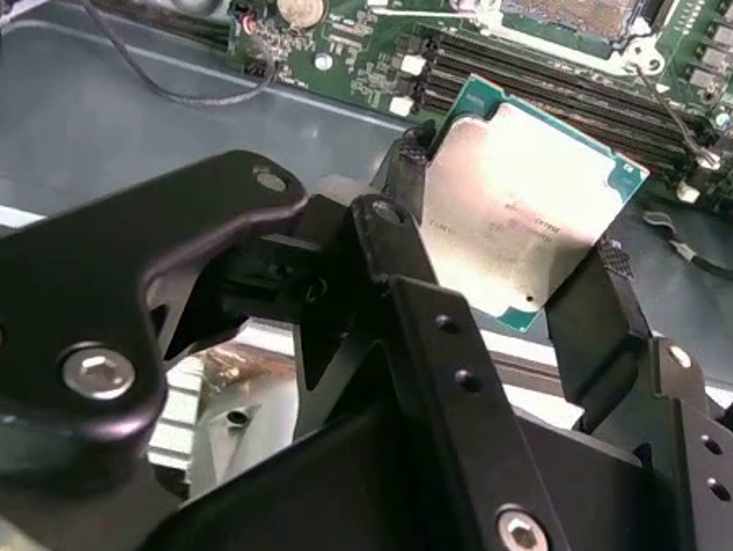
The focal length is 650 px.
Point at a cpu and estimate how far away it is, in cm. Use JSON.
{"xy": [533, 178], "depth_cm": 14.7}
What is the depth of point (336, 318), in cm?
10.9
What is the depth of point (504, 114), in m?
0.141
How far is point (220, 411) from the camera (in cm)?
43.3
